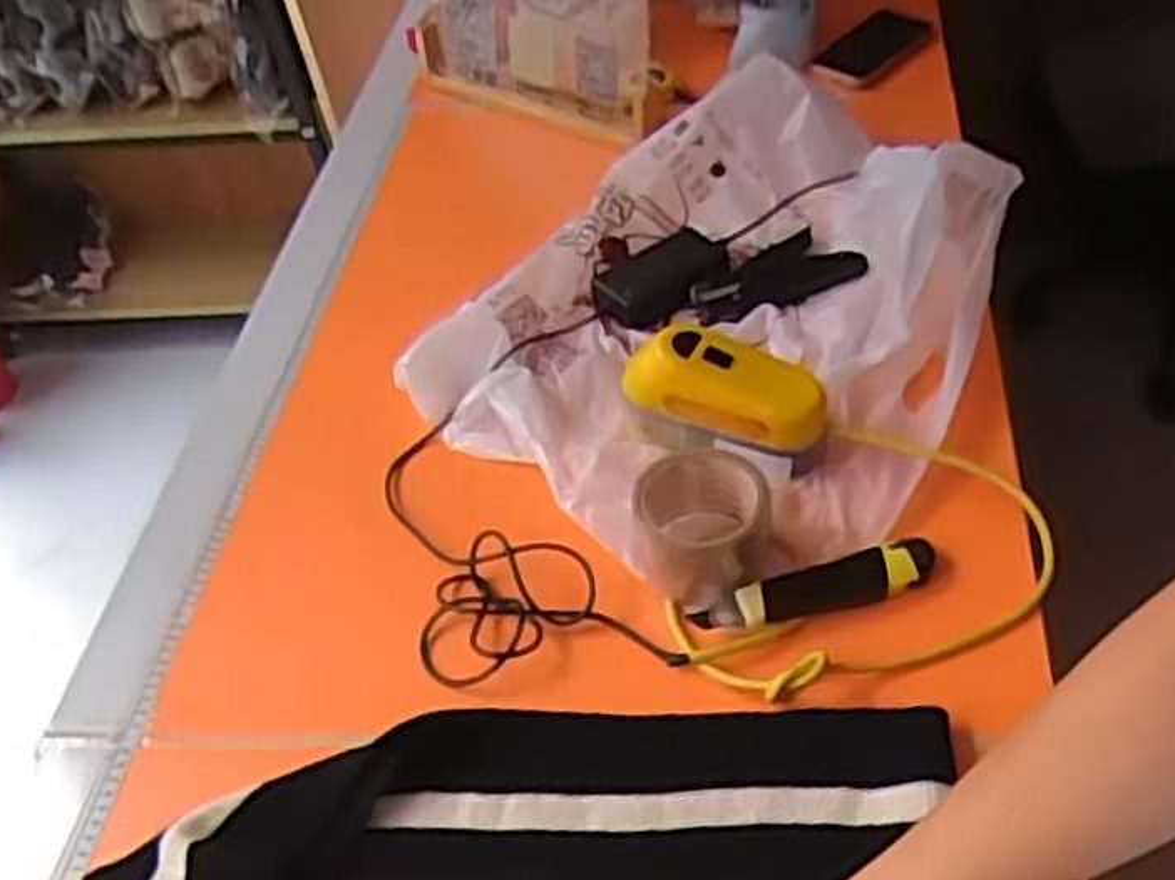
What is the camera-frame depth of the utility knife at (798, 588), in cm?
79.3
